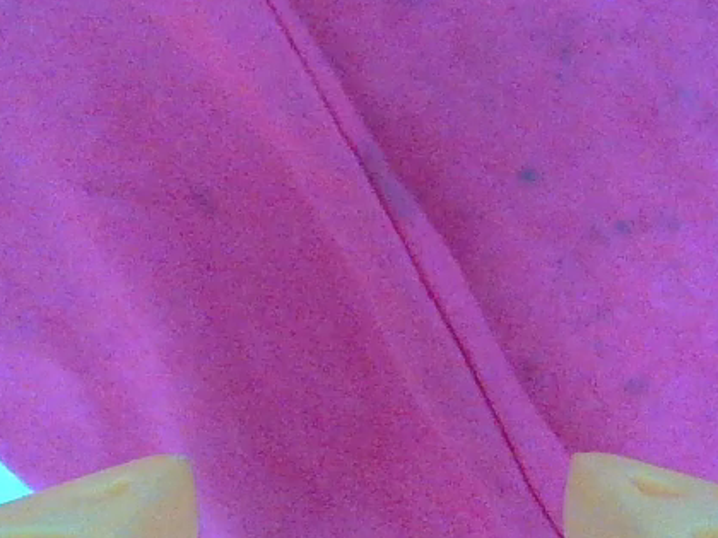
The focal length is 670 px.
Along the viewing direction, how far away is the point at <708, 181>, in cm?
roughly 11.9 centimeters
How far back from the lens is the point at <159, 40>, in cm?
roughly 11.1 centimeters
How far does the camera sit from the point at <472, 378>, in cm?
roughly 13.0 centimeters
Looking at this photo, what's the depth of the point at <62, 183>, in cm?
roughly 11.8 centimeters
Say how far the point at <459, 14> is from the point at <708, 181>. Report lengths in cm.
roughly 5.5 centimeters
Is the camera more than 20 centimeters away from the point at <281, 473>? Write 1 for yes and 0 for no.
0
